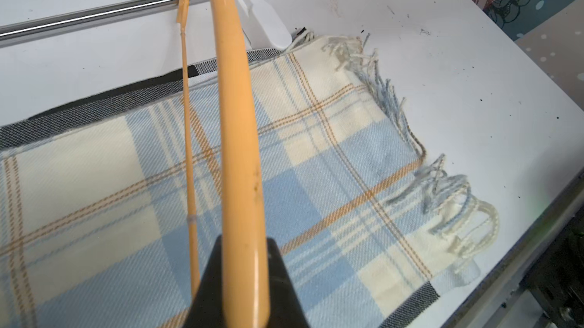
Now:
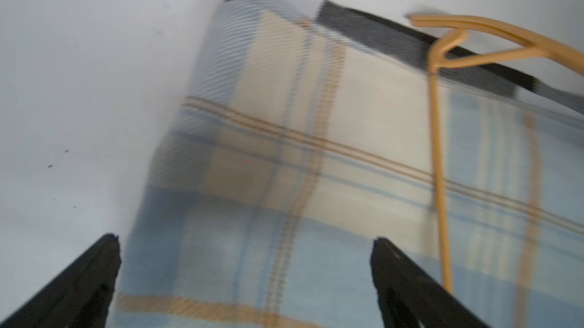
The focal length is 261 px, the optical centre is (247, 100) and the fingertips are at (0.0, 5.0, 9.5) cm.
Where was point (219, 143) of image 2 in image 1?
out of view
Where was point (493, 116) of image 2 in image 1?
[160, 114]
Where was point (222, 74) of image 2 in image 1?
out of view
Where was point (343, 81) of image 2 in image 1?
[23, 182]
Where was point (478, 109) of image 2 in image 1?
[149, 116]
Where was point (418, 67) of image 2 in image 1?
[94, 121]
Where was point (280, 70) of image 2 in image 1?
out of view
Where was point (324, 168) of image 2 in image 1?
[27, 259]
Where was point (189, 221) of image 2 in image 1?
out of view
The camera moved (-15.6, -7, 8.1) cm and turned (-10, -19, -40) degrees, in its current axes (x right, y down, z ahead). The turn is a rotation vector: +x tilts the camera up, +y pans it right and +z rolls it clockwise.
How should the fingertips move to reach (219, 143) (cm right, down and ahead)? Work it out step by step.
Same point in image 1: out of view, so can't triangulate
Depth ~ 14.9 cm
Right of the camera ~ -1.6 cm
Down from the camera ~ 2.3 cm
From the fingertips = (right, down, depth) - fingertips = (-1.6, 2.3, 14.9) - (0.0, 5.0, 9.5) = (-1.6, -2.7, 5.4) cm
Between the fingers? no
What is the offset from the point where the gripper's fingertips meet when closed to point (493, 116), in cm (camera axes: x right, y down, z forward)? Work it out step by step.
Same point in image 1: (160, 114)
Lens distortion: small
With the camera's turn undone = (160, 114) rotated by (10, 19, 40) degrees = (269, 43)
Parallax in x = 269 - 493 = -224 px
Pixels from centre = 269 - 247 = 22 px
Depth = (focal length * move right - pixels from centre * move ahead) / parallax = (261 * (-15.6) - 22 * 8.1) / (-224) = (-4071.6 - 178.2) / (-224) = -4249.8 / (-224) = 19.0 cm
Right of the camera = (x - centre x) * depth / focal length = (493 - 247) * 19.0 / 261 = 17.9 cm
Down from the camera = (y - centre y) * depth / focal length = (116 - 100) * 19.0 / 261 = 1.2 cm
From the fingertips = (right, down, depth) - fingertips = (17.9, 1.2, 19.0) - (0.0, 5.0, 9.5) = (17.9, -3.8, 9.5) cm
Between the fingers? no
